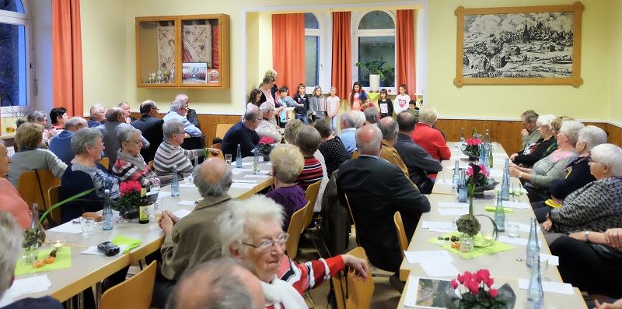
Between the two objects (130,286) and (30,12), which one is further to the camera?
(30,12)

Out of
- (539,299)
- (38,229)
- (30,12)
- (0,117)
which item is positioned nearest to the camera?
(539,299)

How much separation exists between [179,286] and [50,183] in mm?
4729

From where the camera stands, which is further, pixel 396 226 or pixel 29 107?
pixel 29 107

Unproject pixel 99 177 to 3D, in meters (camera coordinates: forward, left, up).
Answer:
(4.31, 1.56, -0.17)

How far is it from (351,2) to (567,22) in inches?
140

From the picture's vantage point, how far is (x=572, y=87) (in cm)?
955

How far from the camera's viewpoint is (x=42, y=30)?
924 centimetres

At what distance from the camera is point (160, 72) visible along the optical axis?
1111 cm

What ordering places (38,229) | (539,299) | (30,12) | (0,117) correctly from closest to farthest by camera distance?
(539,299), (38,229), (0,117), (30,12)

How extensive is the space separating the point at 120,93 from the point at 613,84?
28.5 feet

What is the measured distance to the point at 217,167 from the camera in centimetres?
322

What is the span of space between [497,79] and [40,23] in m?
7.54

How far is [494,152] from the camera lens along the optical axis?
757 centimetres

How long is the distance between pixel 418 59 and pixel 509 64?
162 inches

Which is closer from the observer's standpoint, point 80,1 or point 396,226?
point 396,226

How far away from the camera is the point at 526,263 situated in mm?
2854

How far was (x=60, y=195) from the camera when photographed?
437cm

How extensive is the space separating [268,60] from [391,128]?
8168 millimetres

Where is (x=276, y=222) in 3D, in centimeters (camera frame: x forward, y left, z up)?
(229, 14, -27)

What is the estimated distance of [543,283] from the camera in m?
2.58

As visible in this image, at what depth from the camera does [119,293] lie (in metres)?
2.40

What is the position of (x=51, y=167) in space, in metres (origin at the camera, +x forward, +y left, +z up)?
(5.37, 2.40, -0.12)
